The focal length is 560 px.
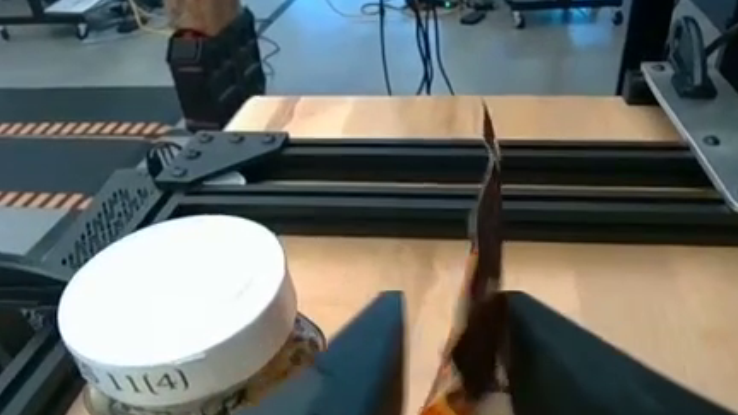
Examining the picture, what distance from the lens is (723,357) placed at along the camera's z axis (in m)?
0.206

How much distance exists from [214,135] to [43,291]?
147 mm

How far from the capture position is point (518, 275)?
25.4 cm

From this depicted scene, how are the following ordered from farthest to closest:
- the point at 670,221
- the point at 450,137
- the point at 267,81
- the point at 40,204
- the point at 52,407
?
the point at 267,81, the point at 40,204, the point at 450,137, the point at 670,221, the point at 52,407

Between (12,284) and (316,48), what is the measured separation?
2876mm

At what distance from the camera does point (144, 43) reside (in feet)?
11.179

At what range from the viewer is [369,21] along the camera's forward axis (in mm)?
3297

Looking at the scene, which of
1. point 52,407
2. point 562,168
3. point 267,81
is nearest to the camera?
point 52,407

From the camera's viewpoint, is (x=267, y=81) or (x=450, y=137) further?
(x=267, y=81)

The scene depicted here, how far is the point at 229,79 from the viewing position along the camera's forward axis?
87.35 inches

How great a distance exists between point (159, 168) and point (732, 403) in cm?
30.3

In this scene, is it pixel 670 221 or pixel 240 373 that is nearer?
pixel 240 373

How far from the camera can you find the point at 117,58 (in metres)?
3.209

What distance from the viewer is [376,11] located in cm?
343.6

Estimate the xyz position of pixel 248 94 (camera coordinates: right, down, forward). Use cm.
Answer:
(-49.5, -46.6, 234.5)

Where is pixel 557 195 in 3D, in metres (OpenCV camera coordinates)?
(0.098, -0.006, 0.282)

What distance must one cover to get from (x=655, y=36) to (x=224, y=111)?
1631 millimetres

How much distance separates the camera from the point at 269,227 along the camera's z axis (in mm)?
296

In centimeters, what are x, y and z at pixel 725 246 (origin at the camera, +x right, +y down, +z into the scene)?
(17.3, 1.9, 25.8)

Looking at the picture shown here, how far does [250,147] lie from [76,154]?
225.6 centimetres

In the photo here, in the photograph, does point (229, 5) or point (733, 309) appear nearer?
point (733, 309)

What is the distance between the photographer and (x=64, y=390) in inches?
8.55

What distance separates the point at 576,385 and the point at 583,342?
0.012 meters
